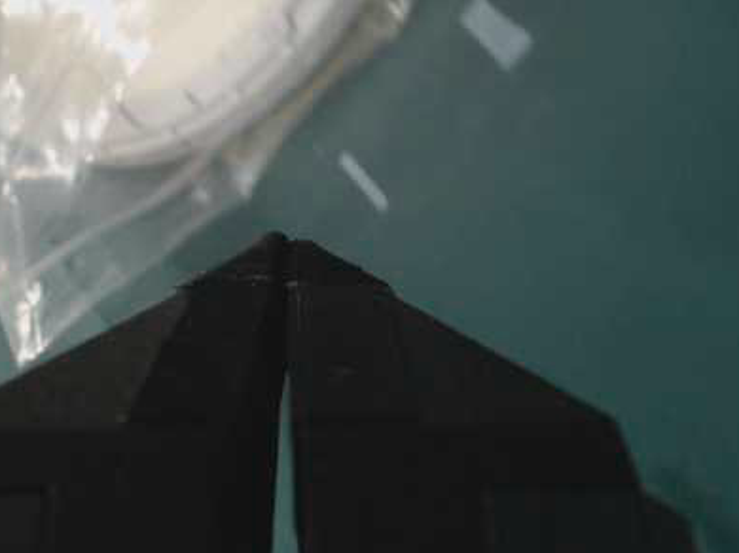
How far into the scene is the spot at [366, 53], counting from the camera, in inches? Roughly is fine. 11 in
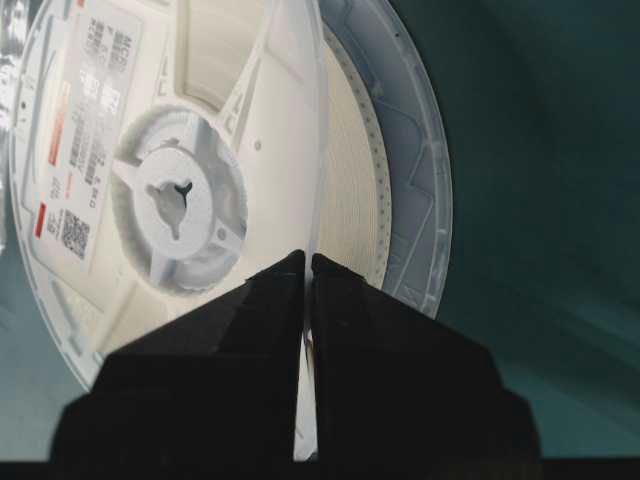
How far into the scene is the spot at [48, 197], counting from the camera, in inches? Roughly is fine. 8 in
